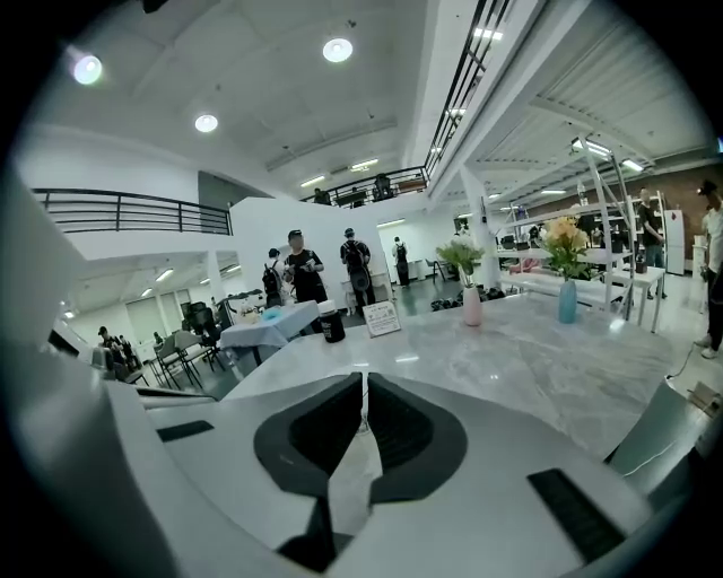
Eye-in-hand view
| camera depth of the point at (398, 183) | 4.62 meters |
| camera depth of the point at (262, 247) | 3.57 meters |
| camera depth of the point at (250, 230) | 3.57 meters |
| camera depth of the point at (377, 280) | 3.47 meters |
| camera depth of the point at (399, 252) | 4.98 meters |
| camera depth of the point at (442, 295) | 3.43 meters |
